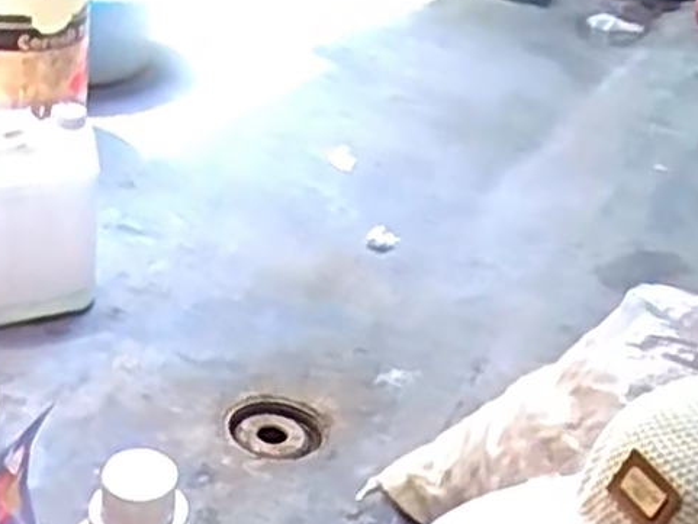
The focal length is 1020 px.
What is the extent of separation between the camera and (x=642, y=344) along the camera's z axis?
83.4 centimetres

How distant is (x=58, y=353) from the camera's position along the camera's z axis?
4.115 feet

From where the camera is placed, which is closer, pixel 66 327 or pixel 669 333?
pixel 669 333

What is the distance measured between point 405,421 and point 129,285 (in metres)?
0.470

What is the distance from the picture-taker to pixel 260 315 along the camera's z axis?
1362mm

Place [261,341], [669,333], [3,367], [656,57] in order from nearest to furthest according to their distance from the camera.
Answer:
1. [669,333]
2. [3,367]
3. [261,341]
4. [656,57]

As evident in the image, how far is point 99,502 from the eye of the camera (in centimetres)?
60.8

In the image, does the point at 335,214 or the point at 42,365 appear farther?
the point at 335,214

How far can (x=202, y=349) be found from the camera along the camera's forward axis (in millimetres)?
1301

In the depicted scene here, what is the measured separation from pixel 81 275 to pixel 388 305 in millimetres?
435

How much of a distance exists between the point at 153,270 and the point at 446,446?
0.635 meters

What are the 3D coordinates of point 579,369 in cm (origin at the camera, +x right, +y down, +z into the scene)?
(19.5, 9.1, 86.8)

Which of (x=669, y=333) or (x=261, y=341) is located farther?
(x=261, y=341)

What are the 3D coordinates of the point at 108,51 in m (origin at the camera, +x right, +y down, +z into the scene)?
(-0.402, -0.351, 1.687)

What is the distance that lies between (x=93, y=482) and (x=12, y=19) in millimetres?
758

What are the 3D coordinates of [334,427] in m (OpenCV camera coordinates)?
(-0.017, 0.198, 1.216)

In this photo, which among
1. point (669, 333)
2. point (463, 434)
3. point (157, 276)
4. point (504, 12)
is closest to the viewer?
point (669, 333)

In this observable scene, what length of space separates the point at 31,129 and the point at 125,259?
292 mm

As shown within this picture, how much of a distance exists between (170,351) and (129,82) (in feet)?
1.901

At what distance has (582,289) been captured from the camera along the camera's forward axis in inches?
56.48

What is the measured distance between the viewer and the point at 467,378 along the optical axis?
4.035 ft

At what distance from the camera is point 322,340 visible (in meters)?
1.338

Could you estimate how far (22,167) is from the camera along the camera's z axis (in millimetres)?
1230
